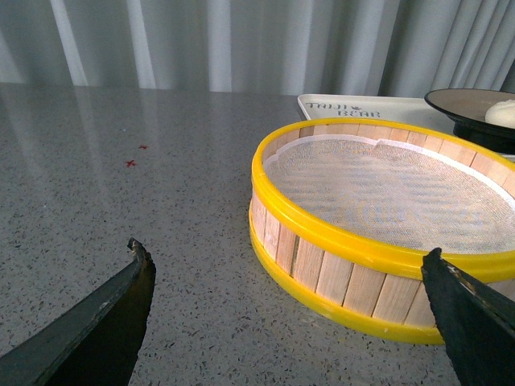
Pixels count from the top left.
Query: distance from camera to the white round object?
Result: 416mm
